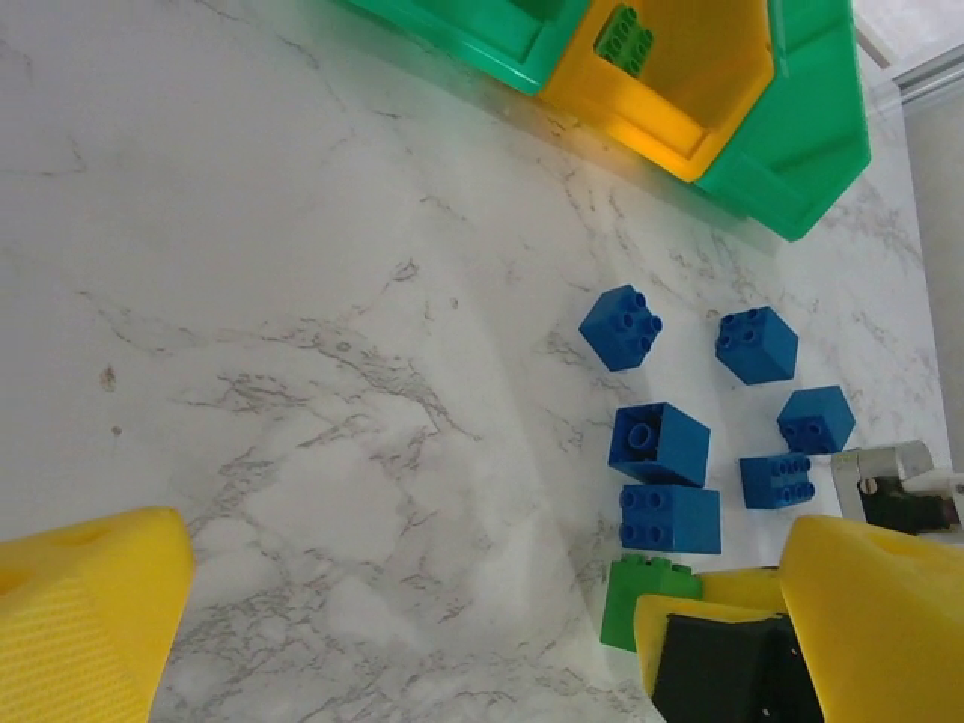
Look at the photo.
**Relative to my gripper, is the green brick at pixel (637, 576) on the left or the right?**
right

**What's the left-right separation from the fingertips to the blue brick at pixel (758, 345)? Report lengths in inches. Roughly is fine.**
6 in right

**So how far away from us is the blue lego at pixel (621, 330) in this picture? Report lengths in inches. Roughly is fine.**
12 in

**Measure how far the green brick at pixel (637, 576) sits above or below the gripper's centerline in the wrist view. Report lengths in inches. Roughly is fine.**
6 in down

**Looking at the image, is the blue lego at pixel (621, 330) situated on the gripper's left or right?**
right

